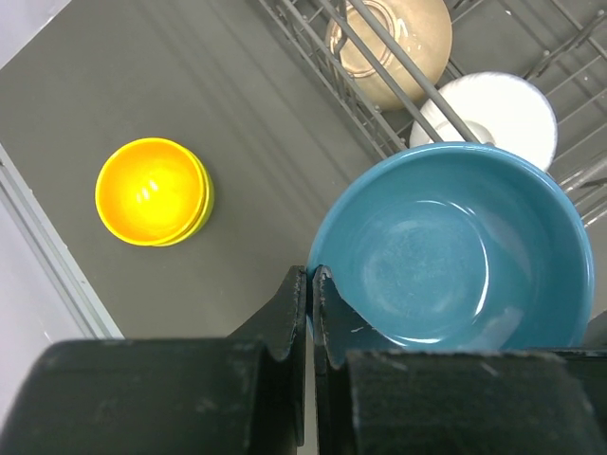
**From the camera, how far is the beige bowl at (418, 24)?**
11.8in.

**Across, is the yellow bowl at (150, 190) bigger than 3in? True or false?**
True.

